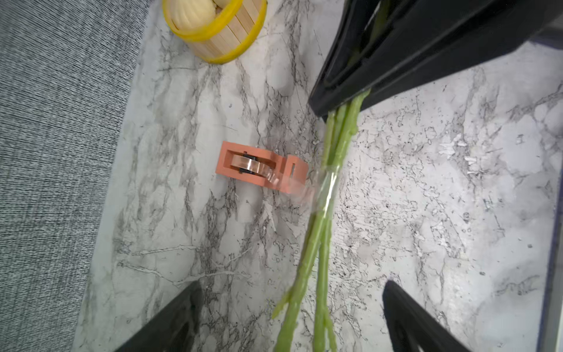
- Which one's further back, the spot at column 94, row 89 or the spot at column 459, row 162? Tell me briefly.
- The spot at column 94, row 89 is the more distant one.
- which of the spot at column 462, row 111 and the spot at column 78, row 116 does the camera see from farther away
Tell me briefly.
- The spot at column 78, row 116 is further.
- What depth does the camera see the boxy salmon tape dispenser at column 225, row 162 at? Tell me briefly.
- I'd estimate 262 millimeters.
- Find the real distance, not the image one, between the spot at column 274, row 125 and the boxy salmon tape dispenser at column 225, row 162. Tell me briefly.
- Somewhere around 94 millimeters.
